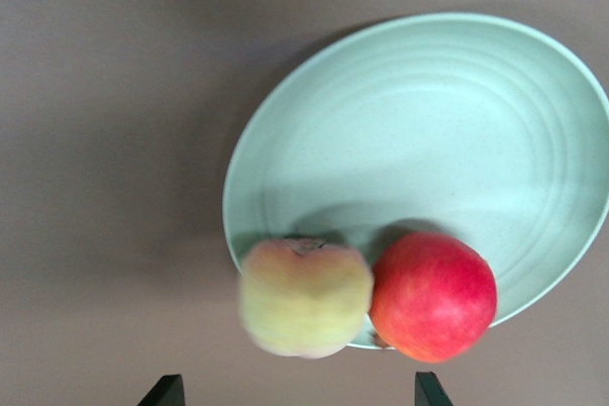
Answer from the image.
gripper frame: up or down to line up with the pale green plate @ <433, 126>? up
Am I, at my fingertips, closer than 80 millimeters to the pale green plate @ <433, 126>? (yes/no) no
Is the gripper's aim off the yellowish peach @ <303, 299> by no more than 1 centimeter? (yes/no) no
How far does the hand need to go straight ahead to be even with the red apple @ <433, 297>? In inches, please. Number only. 2
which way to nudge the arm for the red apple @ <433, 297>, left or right right
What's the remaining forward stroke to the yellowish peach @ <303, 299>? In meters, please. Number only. 0.05
